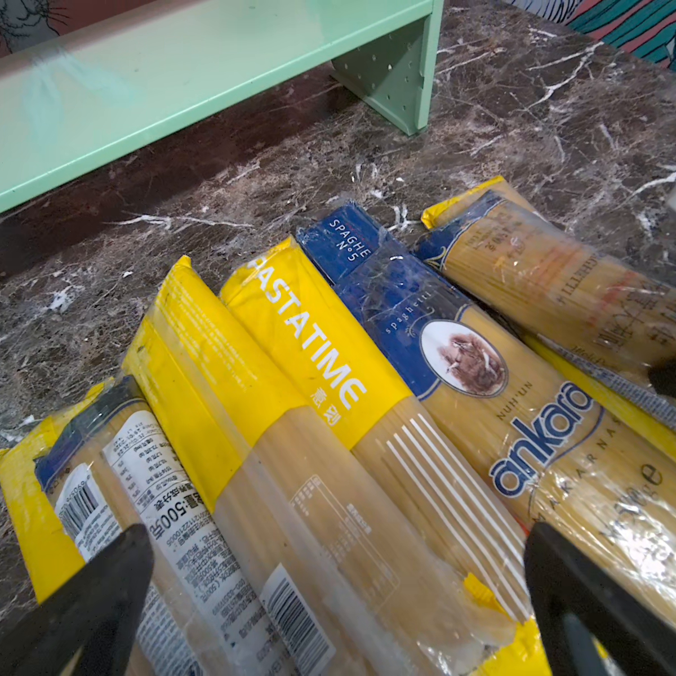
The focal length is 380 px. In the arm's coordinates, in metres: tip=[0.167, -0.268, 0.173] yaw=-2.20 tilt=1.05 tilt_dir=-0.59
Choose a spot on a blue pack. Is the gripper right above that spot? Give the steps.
Blue pack: pixel (509, 416)
Going straight down, the gripper lands at: (343, 565)
Gap right in the image ≈ 0.091 m
Gap up in the image ≈ 0.065 m
Image right, in the arm's axes = (cos(yaw), sin(yaw)) = (cos(-2.20), sin(-2.20)) = (-0.589, -0.808)
Image up, in the arm's axes = (-sin(yaw), cos(yaw)) = (0.808, -0.589)
Move = gap right × image right + gap up × image up = 0.091 × (-0.589, -0.808) + 0.065 × (0.808, -0.589) = (-0.001, -0.112) m
New position = tip + move = (0.167, -0.268) + (-0.001, -0.112) = (0.166, -0.380) m
Length of the move = √((-0.001)² + (-0.112)²) = 0.112 m
Lined up (within 0.02 m)? 0.112 ≥ 0.02, so no
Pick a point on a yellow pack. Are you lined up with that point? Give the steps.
Yellow pack: pixel (307, 345)
Going straight down, the gripper lands at: (343, 565)
Gap right in the image ≈ -0.021 m
Gap up in the image ≈ 0.110 m
Image right, in the arm's axes = (cos(yaw), sin(yaw)) = (cos(-2.20), sin(-2.20)) = (-0.589, -0.808)
Image up, in the arm's axes = (-sin(yaw), cos(yaw)) = (0.808, -0.589)
Move = gap right × image right + gap up × image up = -0.021 × (-0.589, -0.808) + 0.110 × (0.808, -0.589) = (0.101, -0.048) m
New position = tip + move = (0.167, -0.268) + (0.101, -0.048) = (0.268, -0.316) m
Length of the move = √(0.101² + (-0.048)²) = 0.112 m
Lined up (within 0.02 m)? 0.112 ≥ 0.02, so no
